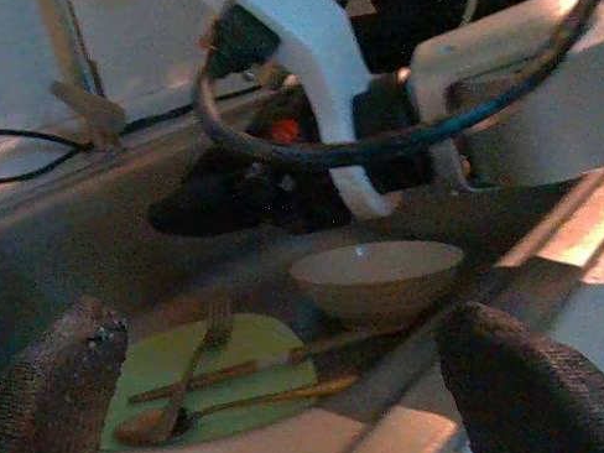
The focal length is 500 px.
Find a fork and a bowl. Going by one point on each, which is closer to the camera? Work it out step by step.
Fork: at (220, 317), depth ≈ 51.3 cm
Bowl: at (376, 286), depth ≈ 42.8 cm
Comparison: 42.8 < 51.3
Closer: bowl
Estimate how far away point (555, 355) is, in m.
0.074
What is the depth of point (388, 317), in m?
0.440
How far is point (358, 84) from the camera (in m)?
0.203
